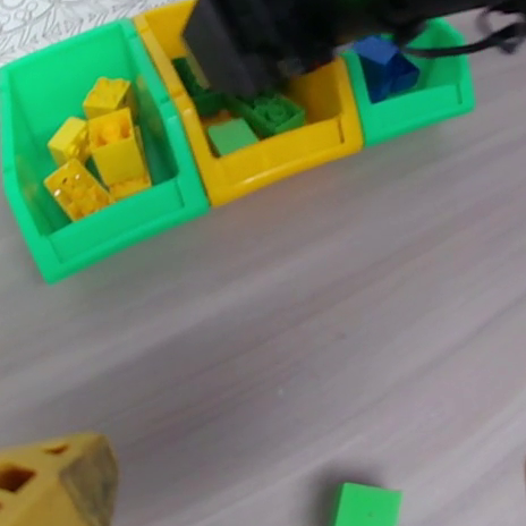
Q1. If the camera were pointing due north, would the green lego @ (367,512) be west or east of the yellow lego @ (81,196)?
A1. east

Q2. With x increasing rightward in the image, would sorting the list [the green lego @ (367,512), the yellow lego @ (81,196)] by descending x leave it unchanged?
A2. yes

